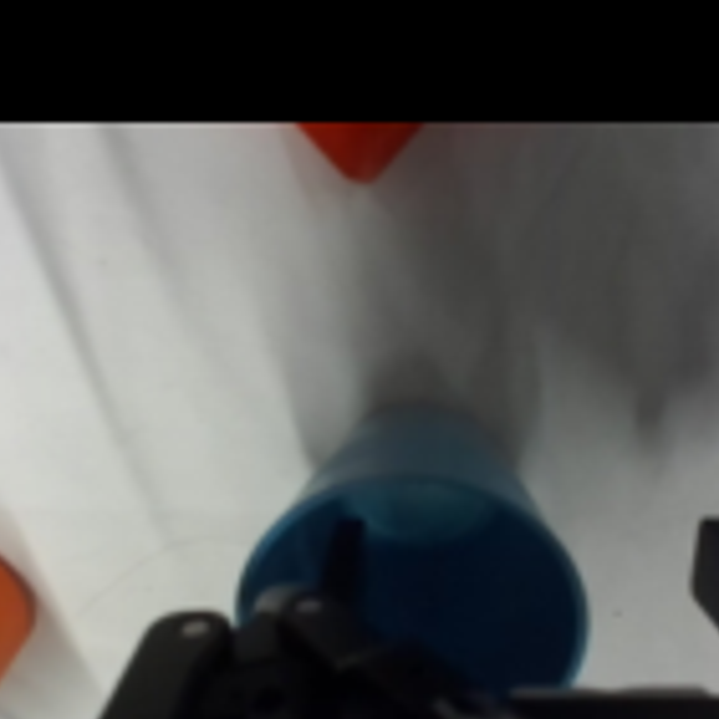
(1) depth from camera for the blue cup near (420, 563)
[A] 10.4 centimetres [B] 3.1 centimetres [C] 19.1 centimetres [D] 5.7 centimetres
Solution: [C]
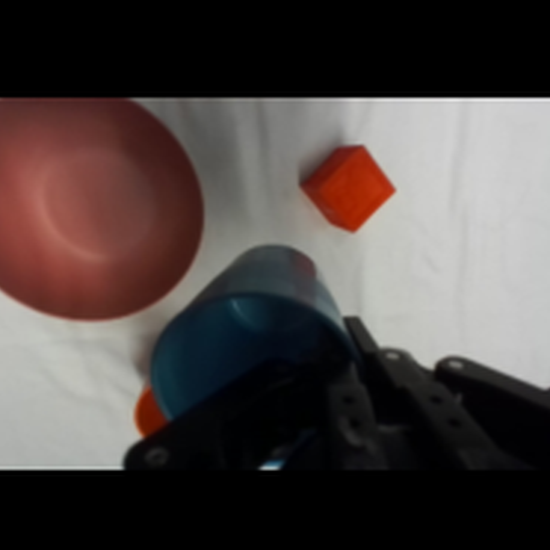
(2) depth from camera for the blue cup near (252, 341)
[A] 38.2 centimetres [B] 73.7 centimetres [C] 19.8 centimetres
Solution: [C]
